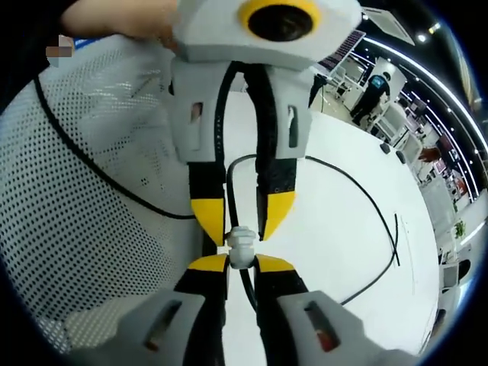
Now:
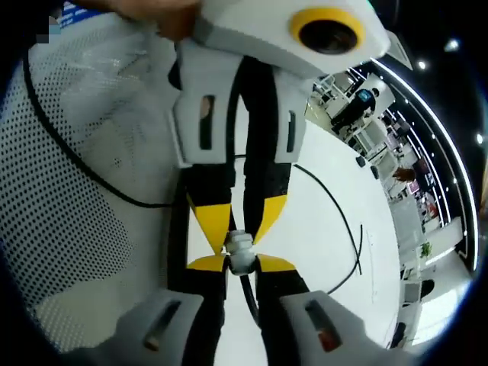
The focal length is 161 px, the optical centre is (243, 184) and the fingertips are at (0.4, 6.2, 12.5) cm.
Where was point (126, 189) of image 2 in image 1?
[157, 202]
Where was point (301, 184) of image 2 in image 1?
[327, 180]
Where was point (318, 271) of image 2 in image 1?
[354, 265]
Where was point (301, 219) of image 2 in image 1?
[332, 214]
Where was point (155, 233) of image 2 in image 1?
[190, 244]
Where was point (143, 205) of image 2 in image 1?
[176, 217]
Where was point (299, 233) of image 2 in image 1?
[331, 229]
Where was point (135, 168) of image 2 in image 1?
[163, 182]
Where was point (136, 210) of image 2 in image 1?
[170, 222]
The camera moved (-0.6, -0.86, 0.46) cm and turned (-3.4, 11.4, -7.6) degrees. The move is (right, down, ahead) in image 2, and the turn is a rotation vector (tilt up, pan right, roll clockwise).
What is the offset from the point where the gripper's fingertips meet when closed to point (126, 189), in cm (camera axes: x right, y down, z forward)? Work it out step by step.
In image 1: (157, 202)
Lens distortion: too large to triangulate
Depth by eye: about 17.8 cm
Right of the camera: about -15.9 cm
Down from the camera: about 0.6 cm
Offset = (right, down, depth) - fingertips = (-15.9, 0.6, 17.8) - (0.4, 6.2, 12.5) = (-16.3, -5.6, 5.3) cm
Between the fingers? no
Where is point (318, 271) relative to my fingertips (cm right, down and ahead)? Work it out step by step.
In image 1: (354, 265)
Lens distortion: too large to triangulate
Depth by eye: about 26.2 cm
Right of the camera: about 14.8 cm
Down from the camera: about 17.1 cm
Offset = (right, down, depth) - fingertips = (14.8, 17.1, 26.2) - (0.4, 6.2, 12.5) = (14.4, 10.9, 13.7) cm
Between the fingers? no
